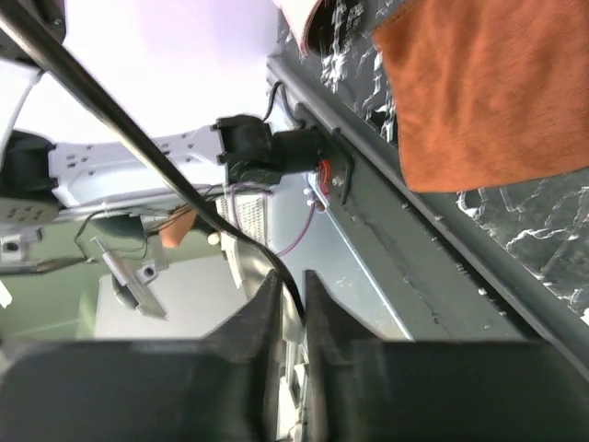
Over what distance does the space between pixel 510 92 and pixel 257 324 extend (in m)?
0.197

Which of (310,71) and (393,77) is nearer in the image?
(393,77)

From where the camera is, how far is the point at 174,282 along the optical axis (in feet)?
8.941

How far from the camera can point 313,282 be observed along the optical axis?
118mm

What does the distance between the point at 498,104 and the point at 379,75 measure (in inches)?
6.91

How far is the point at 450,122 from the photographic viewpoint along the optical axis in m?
0.248

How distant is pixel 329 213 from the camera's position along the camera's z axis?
544 mm

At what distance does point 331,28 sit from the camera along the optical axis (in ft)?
1.445

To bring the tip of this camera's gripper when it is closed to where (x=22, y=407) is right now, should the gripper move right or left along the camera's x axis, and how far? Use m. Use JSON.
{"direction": "left", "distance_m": 0.021}

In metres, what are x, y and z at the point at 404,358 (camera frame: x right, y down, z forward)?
(0.009, 0.012, 0.032)

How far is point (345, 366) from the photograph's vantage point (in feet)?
0.104

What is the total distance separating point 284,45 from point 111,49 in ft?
0.999

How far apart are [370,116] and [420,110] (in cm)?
11.7

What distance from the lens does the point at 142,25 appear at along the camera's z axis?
2.031ft

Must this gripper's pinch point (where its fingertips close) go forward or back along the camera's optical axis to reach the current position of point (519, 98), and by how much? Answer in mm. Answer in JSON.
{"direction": "forward", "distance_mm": 44}

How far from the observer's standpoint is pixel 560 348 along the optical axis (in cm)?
22.4

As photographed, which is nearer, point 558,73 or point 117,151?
point 558,73

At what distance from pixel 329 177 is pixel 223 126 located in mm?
159

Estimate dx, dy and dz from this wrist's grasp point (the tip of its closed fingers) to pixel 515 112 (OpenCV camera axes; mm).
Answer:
(122, -81, 48)

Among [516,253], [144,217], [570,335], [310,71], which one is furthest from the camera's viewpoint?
[144,217]

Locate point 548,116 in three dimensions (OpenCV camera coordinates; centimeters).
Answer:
(12.5, -5.4, 17.7)

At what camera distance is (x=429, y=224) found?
0.327 metres

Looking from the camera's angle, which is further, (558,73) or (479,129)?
(479,129)

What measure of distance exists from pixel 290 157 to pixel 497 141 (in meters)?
0.311

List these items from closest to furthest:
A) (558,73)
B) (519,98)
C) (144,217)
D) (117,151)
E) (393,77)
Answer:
(558,73) < (519,98) < (393,77) < (117,151) < (144,217)

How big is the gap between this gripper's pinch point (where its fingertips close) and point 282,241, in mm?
717

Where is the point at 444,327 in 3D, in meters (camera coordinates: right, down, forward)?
(0.132, 0.092, 0.321)
